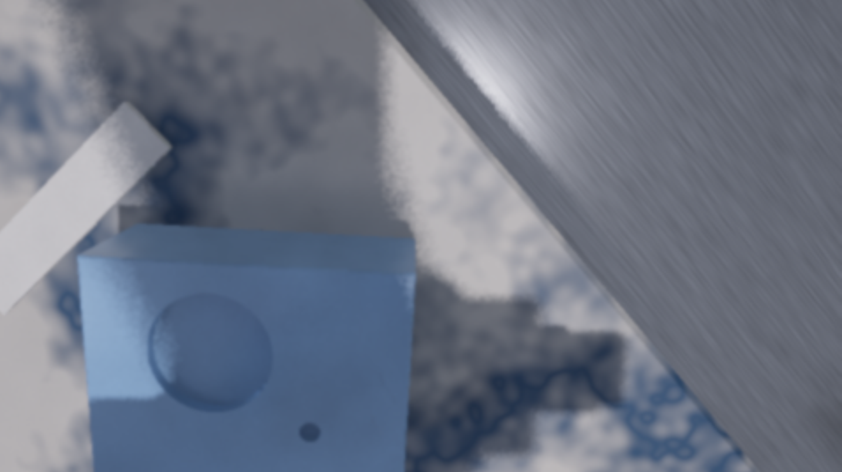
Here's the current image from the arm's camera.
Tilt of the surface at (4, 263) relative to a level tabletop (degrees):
0
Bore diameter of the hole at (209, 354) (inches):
1.3
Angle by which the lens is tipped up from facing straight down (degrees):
11
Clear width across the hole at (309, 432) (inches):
0.2
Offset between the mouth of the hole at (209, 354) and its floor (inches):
0.2
